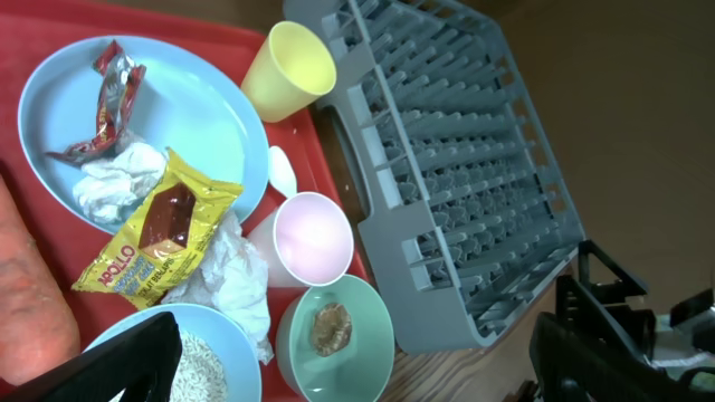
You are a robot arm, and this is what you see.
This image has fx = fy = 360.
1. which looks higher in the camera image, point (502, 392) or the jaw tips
The jaw tips are higher in the camera image.
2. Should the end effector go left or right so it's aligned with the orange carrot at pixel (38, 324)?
Aligning the TCP with the orange carrot at pixel (38, 324) requires a shift to the left.
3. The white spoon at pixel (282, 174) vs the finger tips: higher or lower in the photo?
In the photo, the white spoon at pixel (282, 174) appears higher than the finger tips.
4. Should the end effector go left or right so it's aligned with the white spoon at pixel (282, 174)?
Aligning the TCP with the white spoon at pixel (282, 174) requires a shift to the left.
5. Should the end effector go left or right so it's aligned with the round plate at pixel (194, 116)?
Aligning the TCP with the round plate at pixel (194, 116) requires a shift to the left.
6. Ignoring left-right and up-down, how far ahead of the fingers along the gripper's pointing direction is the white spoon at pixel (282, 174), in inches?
Looking down the gripper's axis, the fingertips are behind the white spoon at pixel (282, 174) by 10.9 in.
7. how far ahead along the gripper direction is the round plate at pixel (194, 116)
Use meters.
Projected onto the approach axis, the distance from the fingertips to the round plate at pixel (194, 116) comes to 0.268 m.
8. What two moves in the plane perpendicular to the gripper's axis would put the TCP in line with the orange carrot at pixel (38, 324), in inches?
The in-plane displacement from the gripper axis to the orange carrot at pixel (38, 324) amounts to 7.0 in to the left and 3.0 in down.
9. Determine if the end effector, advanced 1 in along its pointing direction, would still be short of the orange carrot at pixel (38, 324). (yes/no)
Yes.
